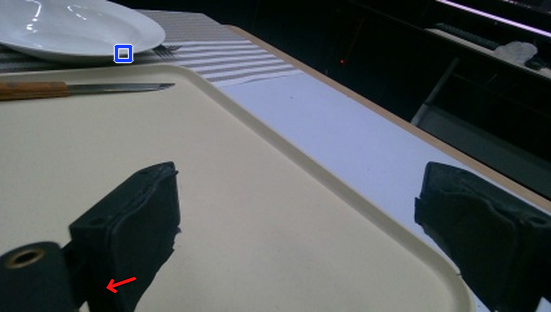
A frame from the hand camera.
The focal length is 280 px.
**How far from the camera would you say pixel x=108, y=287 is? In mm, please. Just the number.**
59

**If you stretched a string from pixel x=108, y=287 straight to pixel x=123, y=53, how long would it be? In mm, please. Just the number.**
295

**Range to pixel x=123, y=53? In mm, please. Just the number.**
292

